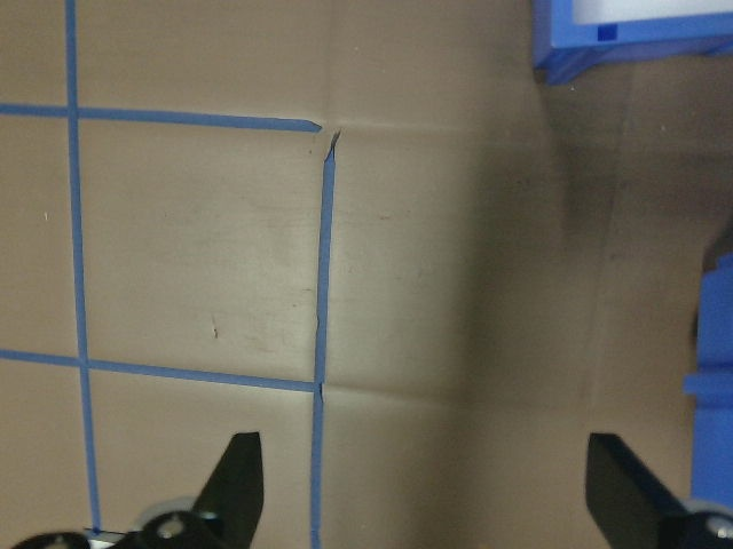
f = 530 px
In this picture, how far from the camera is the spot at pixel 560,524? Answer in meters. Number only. 0.491
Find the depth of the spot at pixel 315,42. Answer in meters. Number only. 0.440
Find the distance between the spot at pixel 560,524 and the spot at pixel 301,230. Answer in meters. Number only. 0.361
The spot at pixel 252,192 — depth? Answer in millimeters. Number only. 472
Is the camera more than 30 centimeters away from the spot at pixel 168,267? yes
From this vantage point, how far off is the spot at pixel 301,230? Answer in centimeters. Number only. 47.2
